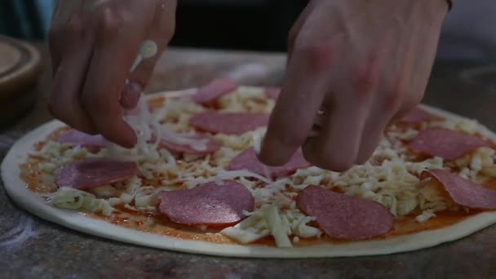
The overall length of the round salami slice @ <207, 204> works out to 6.1 centimeters.
